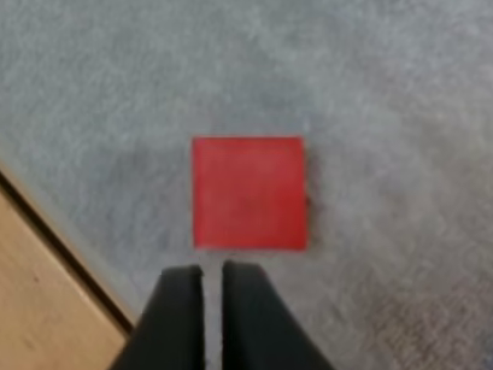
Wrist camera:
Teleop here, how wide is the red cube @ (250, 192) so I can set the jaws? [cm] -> 3.9cm
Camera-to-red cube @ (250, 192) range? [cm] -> 24.9cm
